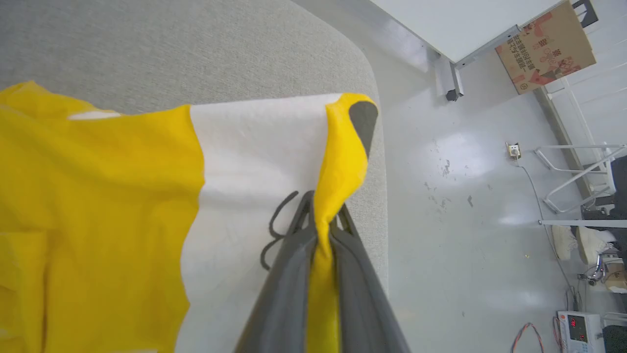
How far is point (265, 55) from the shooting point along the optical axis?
0.839 ft

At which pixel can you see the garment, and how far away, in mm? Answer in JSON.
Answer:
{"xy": [98, 186], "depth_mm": 122}

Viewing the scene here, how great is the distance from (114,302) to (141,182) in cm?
6.4

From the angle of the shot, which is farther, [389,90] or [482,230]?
[482,230]

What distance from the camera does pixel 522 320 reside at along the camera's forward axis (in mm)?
1176

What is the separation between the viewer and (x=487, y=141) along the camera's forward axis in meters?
1.400

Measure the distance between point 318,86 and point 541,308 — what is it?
1.847 meters

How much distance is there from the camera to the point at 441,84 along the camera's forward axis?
4.149 ft

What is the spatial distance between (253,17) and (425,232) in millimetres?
931

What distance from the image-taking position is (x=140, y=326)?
0.125 metres

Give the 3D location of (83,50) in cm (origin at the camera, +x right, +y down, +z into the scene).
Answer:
(-16.3, -8.9, 16.2)

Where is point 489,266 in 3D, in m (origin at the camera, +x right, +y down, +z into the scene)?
(0.826, 0.422, 1.119)

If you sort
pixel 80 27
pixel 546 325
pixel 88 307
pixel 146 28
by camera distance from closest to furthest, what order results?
pixel 88 307
pixel 80 27
pixel 146 28
pixel 546 325

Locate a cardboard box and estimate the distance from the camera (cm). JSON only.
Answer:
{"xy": [543, 46], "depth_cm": 165.5}

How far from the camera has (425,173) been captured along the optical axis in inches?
40.09

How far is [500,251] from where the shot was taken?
3.944ft

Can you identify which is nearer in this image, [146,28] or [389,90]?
[146,28]

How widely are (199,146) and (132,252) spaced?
0.066 m

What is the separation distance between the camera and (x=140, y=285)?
0.126 metres
